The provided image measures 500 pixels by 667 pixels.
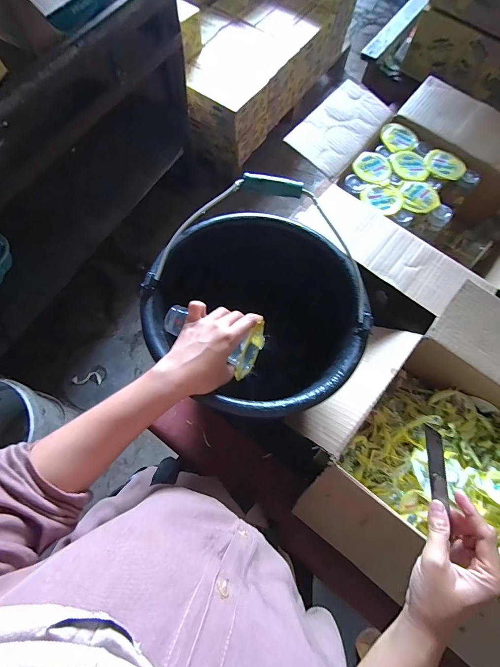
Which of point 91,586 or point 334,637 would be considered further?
point 334,637

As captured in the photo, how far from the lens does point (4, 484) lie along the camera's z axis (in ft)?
0.911

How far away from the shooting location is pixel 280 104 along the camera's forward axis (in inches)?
59.89

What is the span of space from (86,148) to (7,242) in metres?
0.394

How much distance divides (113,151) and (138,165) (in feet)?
0.334

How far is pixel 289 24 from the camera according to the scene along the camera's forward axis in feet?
5.138

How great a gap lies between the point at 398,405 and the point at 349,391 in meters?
0.108

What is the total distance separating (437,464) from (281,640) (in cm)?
20.6

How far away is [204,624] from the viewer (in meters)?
0.195

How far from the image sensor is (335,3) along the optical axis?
149.8 cm

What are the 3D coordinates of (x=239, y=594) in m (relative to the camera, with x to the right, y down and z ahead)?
(-0.007, 0.179, 0.224)

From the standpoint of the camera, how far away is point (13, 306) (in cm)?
104.3

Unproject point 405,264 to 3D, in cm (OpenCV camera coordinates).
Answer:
(25.6, -11.5, 54.1)

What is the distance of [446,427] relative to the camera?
0.498 metres

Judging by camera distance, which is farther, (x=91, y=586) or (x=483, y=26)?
(x=483, y=26)

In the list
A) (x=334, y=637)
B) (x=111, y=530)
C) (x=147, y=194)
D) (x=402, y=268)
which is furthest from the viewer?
(x=147, y=194)

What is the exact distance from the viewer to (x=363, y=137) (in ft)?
2.111

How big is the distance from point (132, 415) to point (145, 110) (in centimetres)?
116.3

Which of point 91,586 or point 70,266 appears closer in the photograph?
point 91,586

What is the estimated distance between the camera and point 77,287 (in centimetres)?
132.5

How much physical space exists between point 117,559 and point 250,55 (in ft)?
6.039

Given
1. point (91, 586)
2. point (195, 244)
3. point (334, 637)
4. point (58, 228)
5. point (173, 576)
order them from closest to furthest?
1. point (91, 586)
2. point (173, 576)
3. point (334, 637)
4. point (195, 244)
5. point (58, 228)

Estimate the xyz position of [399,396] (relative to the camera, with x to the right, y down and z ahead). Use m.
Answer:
(0.256, 0.109, 0.563)
